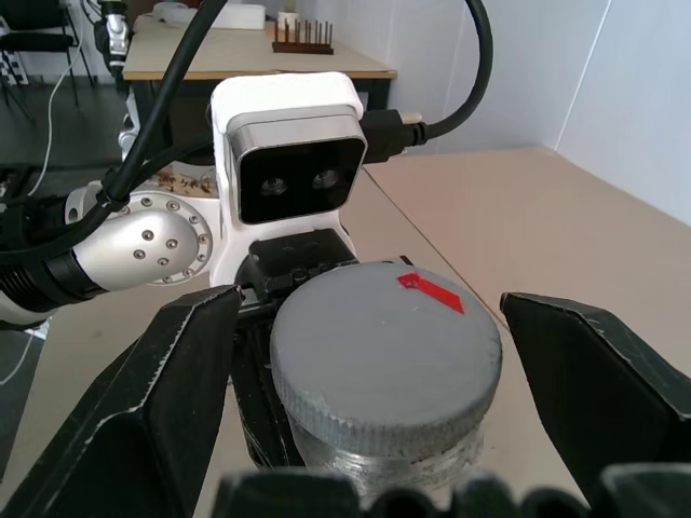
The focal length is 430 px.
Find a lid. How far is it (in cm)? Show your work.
Pixel: (385, 367)
Edge pixels: (271, 360), (500, 360)
Size in pixels = 500 - 271 = 229 px
True size ≈ 4.8 cm
Distance = focal length × true size / size in pixels = 430 × 4.8 / 229 = 9.0 cm
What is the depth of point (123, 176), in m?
0.144
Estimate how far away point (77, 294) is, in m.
0.223
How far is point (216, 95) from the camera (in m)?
0.126
